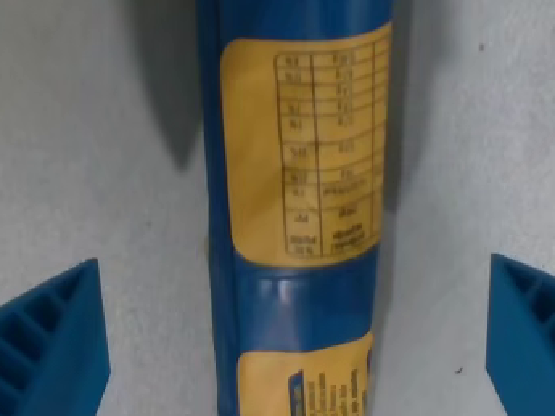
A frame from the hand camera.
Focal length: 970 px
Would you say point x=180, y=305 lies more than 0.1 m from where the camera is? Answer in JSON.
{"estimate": true}

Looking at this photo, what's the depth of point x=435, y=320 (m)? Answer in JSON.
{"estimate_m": 0.25}

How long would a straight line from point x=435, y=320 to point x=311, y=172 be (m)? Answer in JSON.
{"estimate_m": 0.07}

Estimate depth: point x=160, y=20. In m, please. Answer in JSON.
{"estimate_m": 0.22}

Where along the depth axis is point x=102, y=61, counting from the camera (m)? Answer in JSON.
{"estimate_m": 0.22}

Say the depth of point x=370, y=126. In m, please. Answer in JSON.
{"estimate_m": 0.20}

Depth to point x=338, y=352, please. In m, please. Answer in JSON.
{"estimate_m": 0.22}

